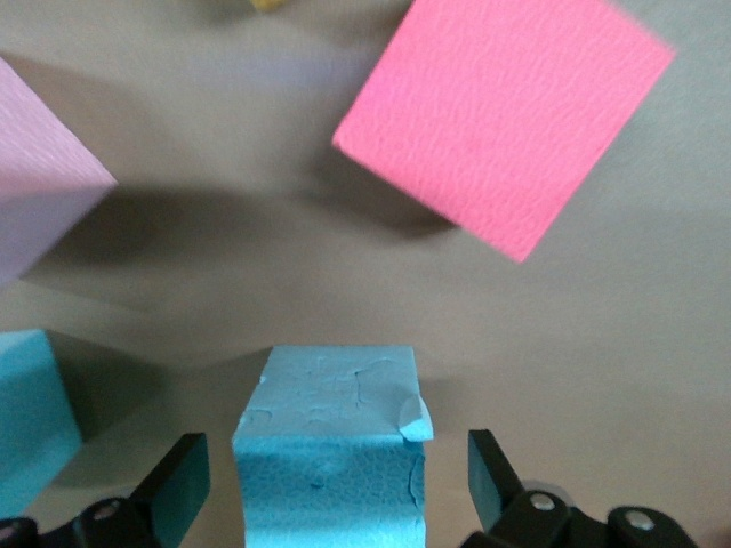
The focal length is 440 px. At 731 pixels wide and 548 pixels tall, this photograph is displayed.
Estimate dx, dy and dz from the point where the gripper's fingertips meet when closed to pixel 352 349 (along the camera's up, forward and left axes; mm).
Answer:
(29, 21, -4)

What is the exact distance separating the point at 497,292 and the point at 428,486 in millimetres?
101

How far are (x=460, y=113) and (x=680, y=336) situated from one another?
15.3 centimetres

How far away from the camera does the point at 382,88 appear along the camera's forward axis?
104mm

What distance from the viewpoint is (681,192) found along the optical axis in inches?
6.70

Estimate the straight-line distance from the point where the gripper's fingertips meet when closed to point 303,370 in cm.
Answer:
2.8

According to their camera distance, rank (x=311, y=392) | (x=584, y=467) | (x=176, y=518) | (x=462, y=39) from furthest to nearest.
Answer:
(x=584, y=467) > (x=311, y=392) > (x=176, y=518) > (x=462, y=39)

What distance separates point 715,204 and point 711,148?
22 mm

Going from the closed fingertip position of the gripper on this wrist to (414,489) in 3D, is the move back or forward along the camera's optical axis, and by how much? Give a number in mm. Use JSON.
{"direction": "back", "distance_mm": 33}

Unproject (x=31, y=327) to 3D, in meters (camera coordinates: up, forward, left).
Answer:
(-0.022, 0.184, 0.142)

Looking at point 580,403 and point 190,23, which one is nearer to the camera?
point 190,23

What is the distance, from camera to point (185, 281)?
0.179 meters

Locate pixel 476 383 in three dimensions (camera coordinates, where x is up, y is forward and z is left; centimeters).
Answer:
(-4.7, 19.3, -4.8)

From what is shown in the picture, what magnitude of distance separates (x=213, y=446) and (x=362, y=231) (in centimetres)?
12.0

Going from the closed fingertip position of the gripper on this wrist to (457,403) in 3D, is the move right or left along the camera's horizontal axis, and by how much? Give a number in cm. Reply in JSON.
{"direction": "right", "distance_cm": 5.1}

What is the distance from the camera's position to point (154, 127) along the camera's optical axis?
0.533 ft

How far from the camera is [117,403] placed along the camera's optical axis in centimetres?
19.4

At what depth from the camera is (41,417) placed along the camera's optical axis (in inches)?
6.94

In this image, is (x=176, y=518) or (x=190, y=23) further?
(x=190, y=23)

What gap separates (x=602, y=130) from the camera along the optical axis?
0.107m

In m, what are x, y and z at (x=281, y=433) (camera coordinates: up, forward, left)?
(-0.046, 0.128, 0.025)

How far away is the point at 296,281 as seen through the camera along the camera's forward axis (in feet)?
0.589

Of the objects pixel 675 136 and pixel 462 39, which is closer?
pixel 462 39

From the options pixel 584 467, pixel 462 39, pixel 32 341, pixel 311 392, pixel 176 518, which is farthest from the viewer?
pixel 584 467

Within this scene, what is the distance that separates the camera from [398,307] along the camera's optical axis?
18.3cm

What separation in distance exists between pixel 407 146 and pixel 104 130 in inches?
4.83

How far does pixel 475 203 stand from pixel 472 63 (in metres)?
0.033
